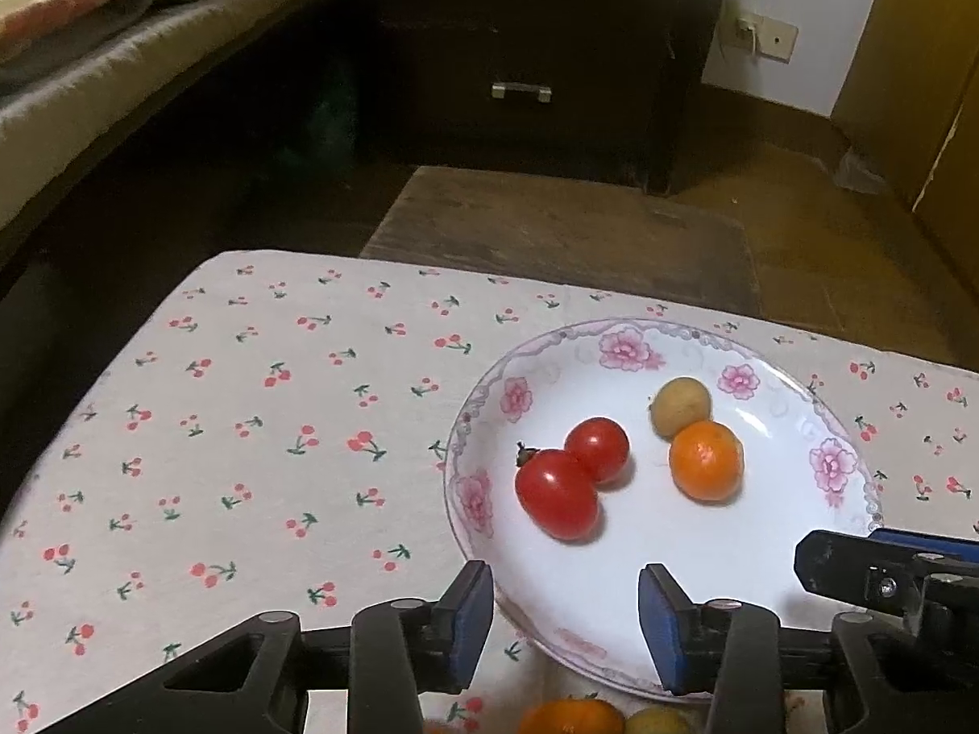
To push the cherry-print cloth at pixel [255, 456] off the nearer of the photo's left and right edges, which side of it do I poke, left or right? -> right
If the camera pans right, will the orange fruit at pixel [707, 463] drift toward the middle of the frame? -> yes
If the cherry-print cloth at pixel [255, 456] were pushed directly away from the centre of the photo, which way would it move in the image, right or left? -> left
